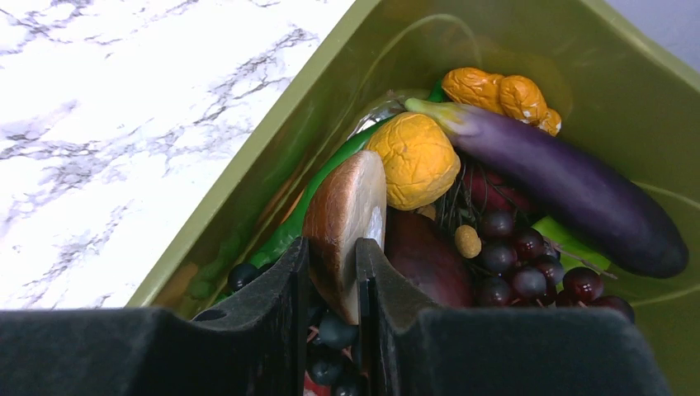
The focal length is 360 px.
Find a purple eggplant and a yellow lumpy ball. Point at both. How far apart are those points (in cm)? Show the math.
Purple eggplant: at (587, 195), depth: about 21.6 cm
Yellow lumpy ball: at (409, 142), depth: about 20.7 cm
Offset in the image plane: about 11.4 cm
Depth offset = 21.6 - 20.7 = 0.9 cm
Distance = sqrt(offset in the image plane^2 + depth offset^2) = sqrt(11.4^2 + 0.9^2) = 11.4 cm
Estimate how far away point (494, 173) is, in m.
0.25
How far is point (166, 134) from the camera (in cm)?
30.6
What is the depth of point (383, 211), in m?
0.17
